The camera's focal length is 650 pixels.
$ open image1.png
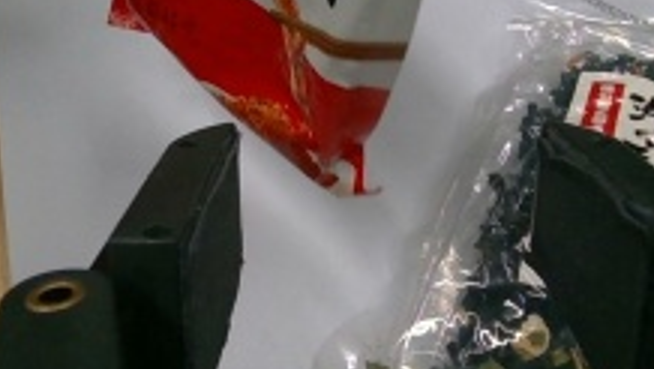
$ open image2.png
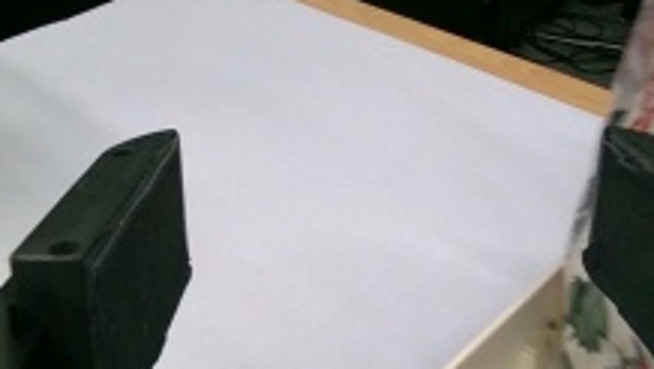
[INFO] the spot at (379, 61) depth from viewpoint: 22.4 inches.
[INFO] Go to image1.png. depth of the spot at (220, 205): 3.4 inches.
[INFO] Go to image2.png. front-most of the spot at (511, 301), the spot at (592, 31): The spot at (511, 301).
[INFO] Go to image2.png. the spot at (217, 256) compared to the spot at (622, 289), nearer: The spot at (622, 289).
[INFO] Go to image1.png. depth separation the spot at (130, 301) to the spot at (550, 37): 9.5 inches.
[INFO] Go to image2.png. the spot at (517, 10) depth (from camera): 73.4 inches.
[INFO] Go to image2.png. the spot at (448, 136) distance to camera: 18.8 inches.
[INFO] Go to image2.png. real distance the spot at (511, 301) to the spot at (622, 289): 10.9 inches.
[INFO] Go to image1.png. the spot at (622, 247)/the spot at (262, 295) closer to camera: The spot at (622, 247).
